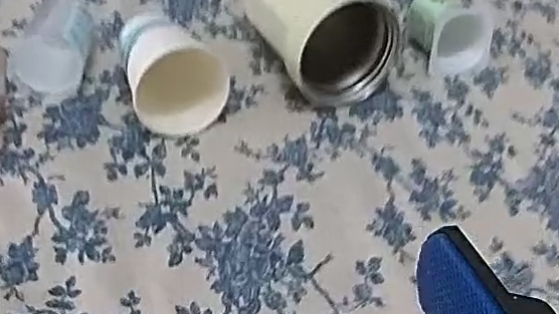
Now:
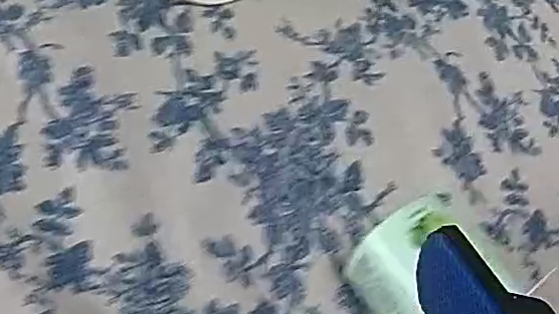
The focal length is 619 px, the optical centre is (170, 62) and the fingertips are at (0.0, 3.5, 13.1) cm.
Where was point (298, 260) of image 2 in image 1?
out of view
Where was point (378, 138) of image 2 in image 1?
[318, 222]
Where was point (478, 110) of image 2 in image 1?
[409, 190]
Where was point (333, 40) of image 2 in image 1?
[281, 152]
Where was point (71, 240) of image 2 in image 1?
[74, 312]
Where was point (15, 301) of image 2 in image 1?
out of view
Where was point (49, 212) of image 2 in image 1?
[57, 294]
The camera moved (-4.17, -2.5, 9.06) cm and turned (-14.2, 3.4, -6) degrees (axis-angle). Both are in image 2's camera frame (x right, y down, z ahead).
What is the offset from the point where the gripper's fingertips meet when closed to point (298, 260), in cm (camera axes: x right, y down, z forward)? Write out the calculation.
Match in image 1: out of view, so can't triangulate
Depth ≈ 25.2 cm
Right of the camera ≈ 5.5 cm
Down from the camera ≈ 8.5 cm
From the fingertips = (right, down, depth) − fingertips = (5.5, 8.5, 25.2) − (0.0, 3.5, 13.1) = (5.5, 5.0, 12.1) cm
Between the fingers? no
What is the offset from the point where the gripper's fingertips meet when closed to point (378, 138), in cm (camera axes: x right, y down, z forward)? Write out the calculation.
Match in image 1: (318, 222)
Lens distortion: small
Without the rotation = (318, 222) rotated by (14.2, -3.4, 6) degrees = (266, 76)
Shift in x = 266 − 378 = -112 px
Pixels from centre = 266 − 170 = 96 px
Depth = (focal length × move right − pixels from centre × move ahead) ÷ shift = (619 × (-4.17) − 96 × 9.06) ÷ (-112) = (-2581.23 − 869.76) ÷ (-112) = -3450.99 ÷ (-112) = 30.8 cm
Right of the camera ≈ 10.8 cm
Down from the camera ≈ 4.0 cm
From the fingertips = (right, down, depth) − fingertips = (10.8, 4.0, 30.8) − (0.0, 3.5, 13.1) = (10.8, 0.5, 17.7) cm
Between the fingers? no
